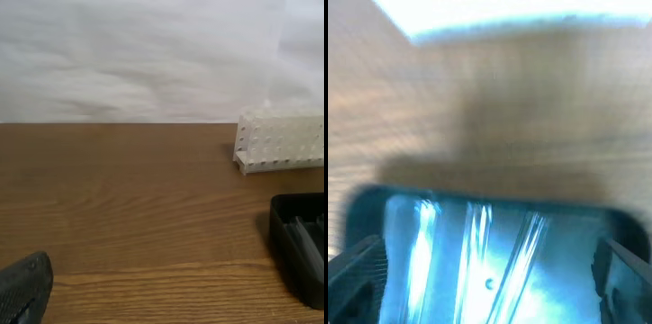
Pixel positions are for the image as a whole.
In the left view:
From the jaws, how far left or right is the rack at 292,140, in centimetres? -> For the rack at 292,140: 15.2 centimetres right.
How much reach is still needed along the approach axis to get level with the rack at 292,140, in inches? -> Close to 14.7 inches.
